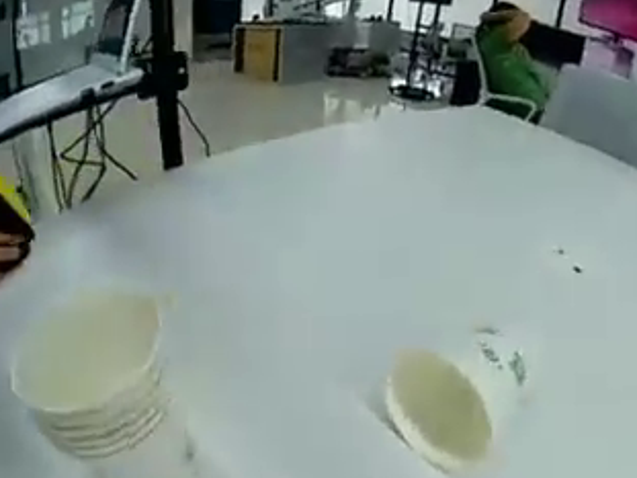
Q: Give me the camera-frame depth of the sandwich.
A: I don't see the sandwich anywhere in the frame.
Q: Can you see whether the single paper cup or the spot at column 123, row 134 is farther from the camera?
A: The spot at column 123, row 134.
